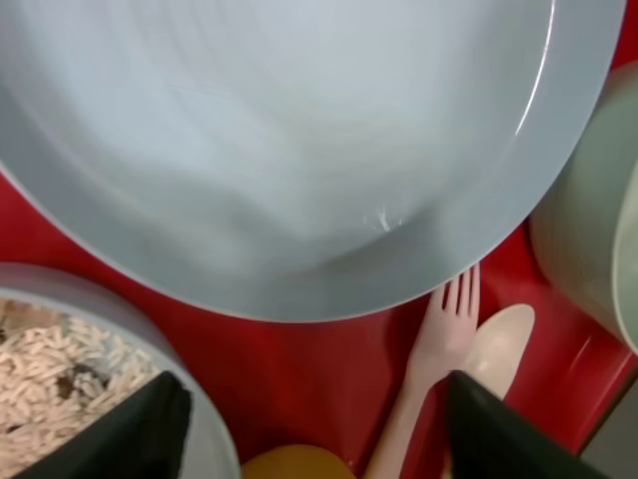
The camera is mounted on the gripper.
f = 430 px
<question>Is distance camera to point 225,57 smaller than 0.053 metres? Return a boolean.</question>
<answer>False</answer>
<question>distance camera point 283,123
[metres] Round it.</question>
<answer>0.13</answer>
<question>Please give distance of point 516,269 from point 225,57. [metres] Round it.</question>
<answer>0.14</answer>
